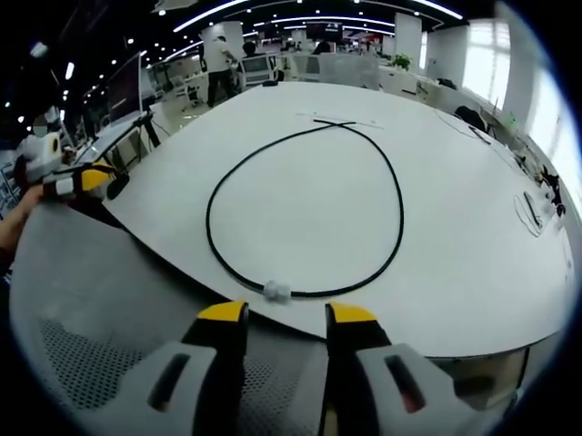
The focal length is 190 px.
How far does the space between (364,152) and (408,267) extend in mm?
285

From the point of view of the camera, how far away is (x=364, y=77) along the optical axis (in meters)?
1.005

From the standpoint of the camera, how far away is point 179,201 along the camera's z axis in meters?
0.343

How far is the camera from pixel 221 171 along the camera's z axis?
391 mm

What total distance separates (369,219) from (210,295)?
10.12 inches

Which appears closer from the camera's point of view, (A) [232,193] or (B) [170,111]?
(A) [232,193]

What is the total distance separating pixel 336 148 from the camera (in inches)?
16.31

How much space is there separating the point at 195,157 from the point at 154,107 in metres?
1.714

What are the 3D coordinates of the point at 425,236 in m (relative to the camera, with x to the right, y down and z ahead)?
(0.215, 0.026, 0.251)

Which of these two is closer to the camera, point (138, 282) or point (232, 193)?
point (138, 282)

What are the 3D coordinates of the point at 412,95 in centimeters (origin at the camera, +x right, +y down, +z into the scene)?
(282.9, -289.2, 307.6)

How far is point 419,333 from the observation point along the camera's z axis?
16.6cm

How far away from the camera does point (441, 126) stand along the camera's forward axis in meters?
0.546

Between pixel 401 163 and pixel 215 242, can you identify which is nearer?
pixel 215 242

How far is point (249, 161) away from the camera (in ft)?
1.322

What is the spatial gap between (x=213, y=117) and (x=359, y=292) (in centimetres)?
76.9

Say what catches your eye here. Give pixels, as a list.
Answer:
- grey mesh chair (108, 364)
- small white cable gland (275, 290)

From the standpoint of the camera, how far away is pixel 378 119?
534 millimetres
